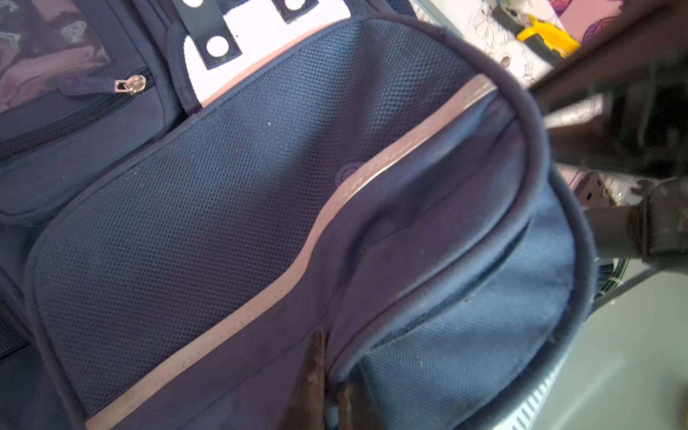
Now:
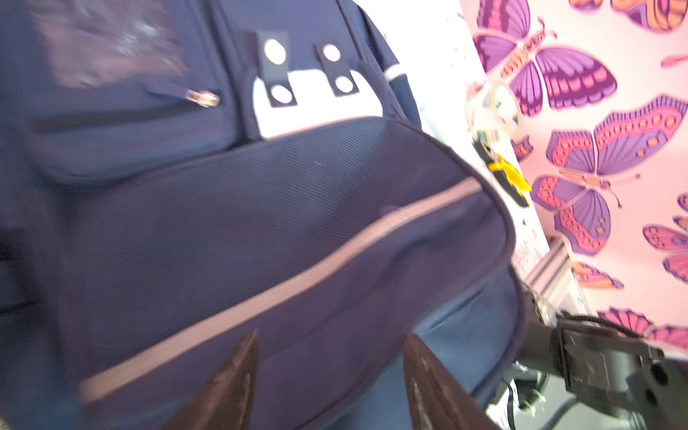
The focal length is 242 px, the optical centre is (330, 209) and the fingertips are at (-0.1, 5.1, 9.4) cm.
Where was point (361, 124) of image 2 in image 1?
[321, 40]
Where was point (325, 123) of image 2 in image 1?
[272, 59]
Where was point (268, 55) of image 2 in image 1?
[185, 0]
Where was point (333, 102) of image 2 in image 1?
[285, 29]
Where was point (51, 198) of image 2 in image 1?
[8, 241]
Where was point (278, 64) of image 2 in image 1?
[197, 6]
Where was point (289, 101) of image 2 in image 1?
[227, 52]
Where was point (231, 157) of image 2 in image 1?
[164, 147]
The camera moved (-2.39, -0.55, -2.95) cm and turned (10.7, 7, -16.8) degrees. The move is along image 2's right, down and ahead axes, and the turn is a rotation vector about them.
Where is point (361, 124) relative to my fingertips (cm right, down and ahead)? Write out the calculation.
In image 1: (321, 40)
Lens distortion: small
Without the rotation = (321, 40) rotated by (-10.7, -7, 16.8) degrees = (332, 100)
Shift in x = 332 − 361 = -29 px
Pixels from centre = 332 − 330 = 2 px
Depth = (focal length × move right − pixels from centre × move ahead) / shift = (242 × (-2.39) − 2 × (-2.95)) / (-29) = (-578.38 − (-5.9)) / (-29) = -572.48 / (-29) = 19.7 cm
Right of the camera ≈ 2.5 cm
Down from the camera ≈ -6.5 cm
Offset = (right, down, depth) − fingertips = (2.5, -6.5, 19.7) − (-0.1, 5.1, 9.4) = (2.6, -11.6, 10.3) cm
Between the fingers? no
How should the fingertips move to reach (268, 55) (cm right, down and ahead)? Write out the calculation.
In image 1: (185, 0)
Lens distortion: small, but non-square pixels can throw off triangulation
Depth by eye ≈ 19.3 cm
Right of the camera ≈ -4.9 cm
Down from the camera ≈ -11.5 cm
Offset = (right, down, depth) − fingertips = (-4.9, -11.5, 19.3) − (-0.1, 5.1, 9.4) = (-4.8, -16.6, 9.9) cm
Between the fingers? no
